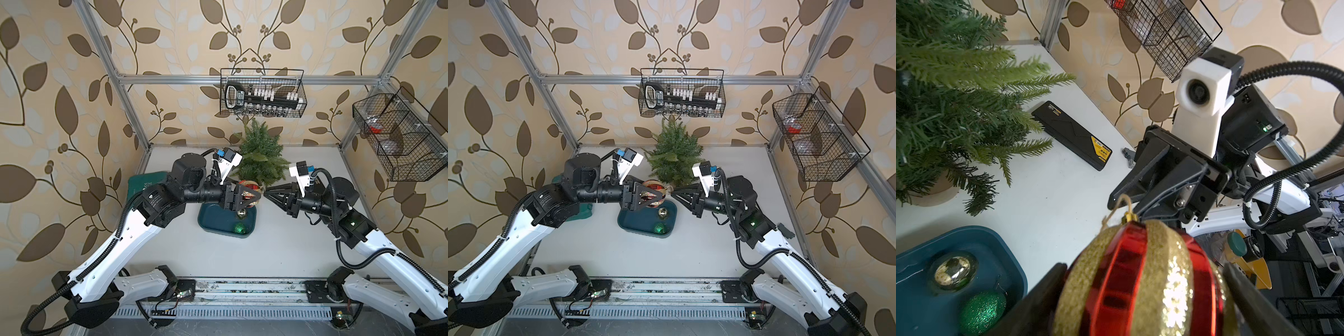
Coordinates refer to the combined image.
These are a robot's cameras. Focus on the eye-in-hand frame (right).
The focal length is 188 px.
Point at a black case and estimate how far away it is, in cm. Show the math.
Pixel: (1074, 135)
Edges: (1063, 145), (1080, 124)
Size in pixels = sqrt((1080 - 1063)^2 + (145 - 124)^2) = 27 px
Real size ≈ 8.6 cm
Distance from the camera = focal length * real size / size in pixels = 188 * 8.6 / 27 = 59.9 cm
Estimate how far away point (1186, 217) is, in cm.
20.8
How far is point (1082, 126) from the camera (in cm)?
65.2
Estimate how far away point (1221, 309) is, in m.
0.072
